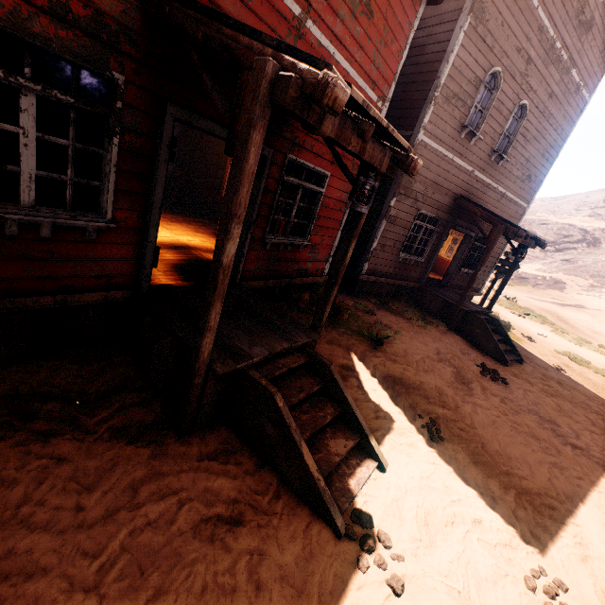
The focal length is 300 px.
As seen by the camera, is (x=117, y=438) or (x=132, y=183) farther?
(x=132, y=183)

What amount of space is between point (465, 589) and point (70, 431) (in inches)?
161

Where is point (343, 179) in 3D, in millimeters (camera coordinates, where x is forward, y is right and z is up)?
(6703, 911, 2734)

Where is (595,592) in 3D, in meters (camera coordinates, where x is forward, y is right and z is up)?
(3.23, 3.12, -3.09)

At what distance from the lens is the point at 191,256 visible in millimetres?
6020

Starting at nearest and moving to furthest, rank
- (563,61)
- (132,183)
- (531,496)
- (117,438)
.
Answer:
1. (117,438)
2. (132,183)
3. (531,496)
4. (563,61)

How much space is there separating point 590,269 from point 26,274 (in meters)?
50.8

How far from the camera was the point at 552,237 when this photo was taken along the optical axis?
4369 cm

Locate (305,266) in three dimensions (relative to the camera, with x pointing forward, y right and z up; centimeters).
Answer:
(717, 8, 86)

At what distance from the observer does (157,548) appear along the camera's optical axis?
94.1 inches

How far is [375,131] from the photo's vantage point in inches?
138

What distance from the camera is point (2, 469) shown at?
2.54m

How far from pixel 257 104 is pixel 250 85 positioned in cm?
16

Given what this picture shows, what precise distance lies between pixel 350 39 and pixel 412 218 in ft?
17.7

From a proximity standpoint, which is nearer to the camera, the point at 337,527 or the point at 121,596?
the point at 121,596

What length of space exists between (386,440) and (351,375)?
1265mm

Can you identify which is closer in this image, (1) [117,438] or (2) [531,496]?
(1) [117,438]

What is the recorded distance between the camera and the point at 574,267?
3803 centimetres

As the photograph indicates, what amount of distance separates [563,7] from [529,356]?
10539 millimetres

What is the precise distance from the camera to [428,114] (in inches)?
308

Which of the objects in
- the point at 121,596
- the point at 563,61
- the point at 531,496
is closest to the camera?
the point at 121,596

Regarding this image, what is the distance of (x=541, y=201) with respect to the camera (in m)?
64.5

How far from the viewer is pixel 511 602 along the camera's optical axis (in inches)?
112
